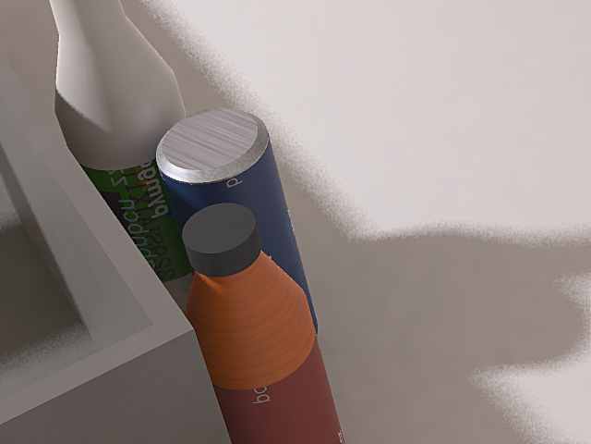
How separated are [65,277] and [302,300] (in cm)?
20.8

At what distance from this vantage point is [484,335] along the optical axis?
32.03 inches

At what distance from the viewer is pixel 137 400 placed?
2.016 ft

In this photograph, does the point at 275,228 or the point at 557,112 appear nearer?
the point at 275,228

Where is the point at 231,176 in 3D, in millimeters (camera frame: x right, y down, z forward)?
(-29, -20, 736)

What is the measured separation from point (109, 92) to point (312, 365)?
166mm

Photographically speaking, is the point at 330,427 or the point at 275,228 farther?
the point at 275,228

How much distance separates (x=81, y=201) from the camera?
26.69 inches

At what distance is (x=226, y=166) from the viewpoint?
73.6 cm

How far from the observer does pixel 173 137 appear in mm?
759

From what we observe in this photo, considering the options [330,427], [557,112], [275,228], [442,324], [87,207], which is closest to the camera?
[87,207]

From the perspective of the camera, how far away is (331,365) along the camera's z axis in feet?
2.684

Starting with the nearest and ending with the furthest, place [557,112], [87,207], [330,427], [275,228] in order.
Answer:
[87,207]
[330,427]
[275,228]
[557,112]

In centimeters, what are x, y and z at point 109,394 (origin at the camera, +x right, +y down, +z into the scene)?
(-6.9, 6.4, 60.6)

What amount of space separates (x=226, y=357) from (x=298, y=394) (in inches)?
1.58

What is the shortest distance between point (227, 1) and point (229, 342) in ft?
1.511

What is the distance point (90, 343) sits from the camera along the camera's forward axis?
859mm

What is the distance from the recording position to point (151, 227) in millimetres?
804

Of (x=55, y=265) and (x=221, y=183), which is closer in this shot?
(x=221, y=183)

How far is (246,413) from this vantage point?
0.690 m

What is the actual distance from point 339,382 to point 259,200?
11.2 cm

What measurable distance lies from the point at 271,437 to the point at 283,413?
14mm

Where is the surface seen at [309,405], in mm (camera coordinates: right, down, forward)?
(6, 78, 699)
